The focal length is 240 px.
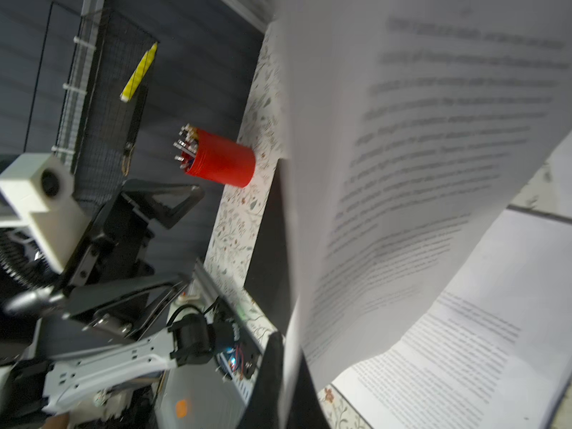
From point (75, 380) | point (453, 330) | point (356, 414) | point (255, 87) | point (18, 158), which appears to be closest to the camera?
point (18, 158)

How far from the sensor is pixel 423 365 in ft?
0.949

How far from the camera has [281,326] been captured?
1.562 ft

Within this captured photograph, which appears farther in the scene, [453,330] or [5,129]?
[5,129]

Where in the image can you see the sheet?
(437, 148)

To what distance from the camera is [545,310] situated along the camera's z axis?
22.4 centimetres

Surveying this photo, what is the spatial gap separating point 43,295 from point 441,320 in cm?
40.8

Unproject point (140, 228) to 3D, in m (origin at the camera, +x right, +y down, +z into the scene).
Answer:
(-0.161, 0.014, 0.268)

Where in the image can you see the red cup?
(225,159)

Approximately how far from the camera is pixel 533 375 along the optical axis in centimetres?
22.5

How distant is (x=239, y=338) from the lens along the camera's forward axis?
0.566 m

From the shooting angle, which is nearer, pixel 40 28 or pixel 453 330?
pixel 453 330

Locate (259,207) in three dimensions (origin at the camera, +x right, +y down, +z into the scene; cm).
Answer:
(-6.6, -1.7, 58.7)

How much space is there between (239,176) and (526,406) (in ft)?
1.878

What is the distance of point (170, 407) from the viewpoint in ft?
2.658

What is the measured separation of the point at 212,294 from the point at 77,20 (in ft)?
2.160

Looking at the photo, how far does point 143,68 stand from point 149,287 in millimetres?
453

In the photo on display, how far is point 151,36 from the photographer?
0.562 m

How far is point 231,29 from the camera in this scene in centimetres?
66.9
